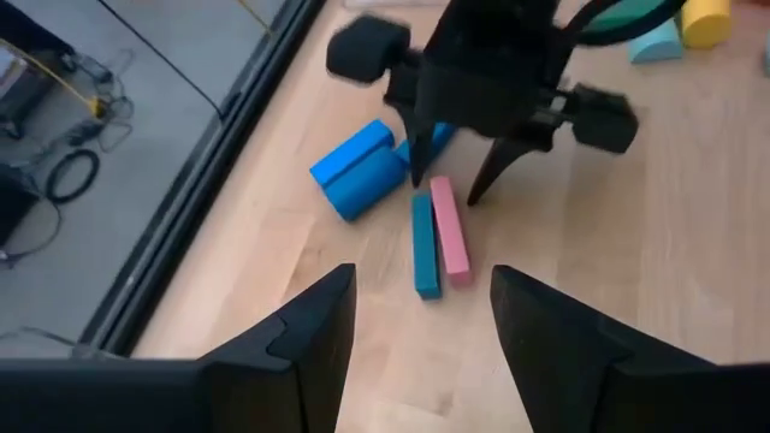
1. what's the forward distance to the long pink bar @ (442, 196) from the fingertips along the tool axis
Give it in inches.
6.6 inches
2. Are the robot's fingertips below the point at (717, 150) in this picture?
Yes
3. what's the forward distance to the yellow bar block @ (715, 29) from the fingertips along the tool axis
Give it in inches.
8.8 inches
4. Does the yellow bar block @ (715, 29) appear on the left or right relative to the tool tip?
Right
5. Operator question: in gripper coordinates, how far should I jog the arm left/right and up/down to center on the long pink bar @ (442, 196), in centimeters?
Right by 2.7 centimeters; down by 2.3 centimeters
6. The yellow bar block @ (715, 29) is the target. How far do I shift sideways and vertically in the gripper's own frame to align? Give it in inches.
Right by 9.2 inches; up by 3.6 inches
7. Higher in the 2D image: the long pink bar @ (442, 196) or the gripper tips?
The long pink bar @ (442, 196)
